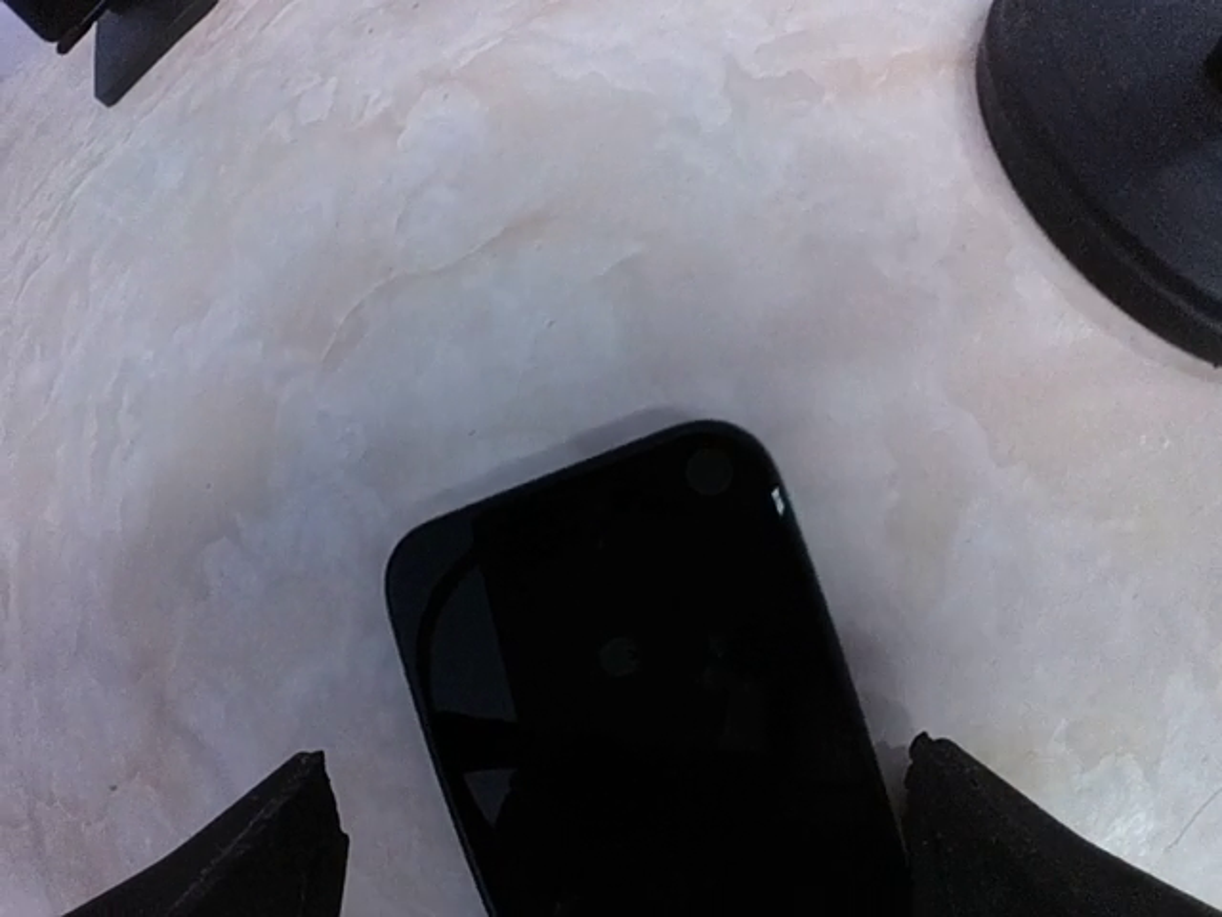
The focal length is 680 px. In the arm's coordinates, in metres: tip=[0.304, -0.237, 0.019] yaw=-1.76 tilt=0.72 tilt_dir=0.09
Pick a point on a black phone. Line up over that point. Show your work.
Black phone: pixel (642, 721)
Where the gripper would land: (628, 784)
Gap right in the picture ≈ 0.002 m
Gap up in the picture ≈ 0.011 m
Picture right, in the arm's axes = (cos(yaw), sin(yaw)) = (cos(-1.76), sin(-1.76)) = (-0.188, -0.982)
Picture up, in the arm's axes = (-sin(yaw), cos(yaw)) = (0.982, -0.188)
Move = gap right × picture right + gap up × picture up = 0.002 × (-0.188, -0.982) + 0.011 × (0.982, -0.188) = (0.010, -0.004) m
Target = tip + move = (0.304, -0.237) + (0.010, -0.004) = (0.314, -0.241) m
Distance to move = √(0.010² + (-0.004)²) = 0.011 m
Lined up already (within 0.02 m)? 0.011 < 0.02, so yes
